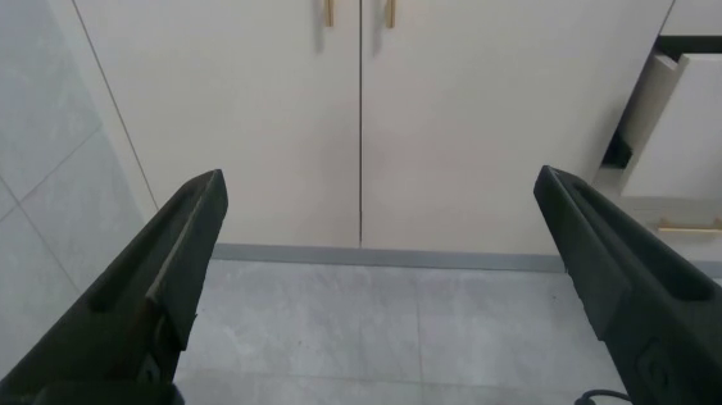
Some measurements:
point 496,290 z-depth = 97.3 cm
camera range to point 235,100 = 67.5 cm
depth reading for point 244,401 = 79.6 cm
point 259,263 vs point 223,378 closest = Point 223,378
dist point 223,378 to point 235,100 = 54.8 cm
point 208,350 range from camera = 88.0 cm
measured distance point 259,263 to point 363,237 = 31.1 cm
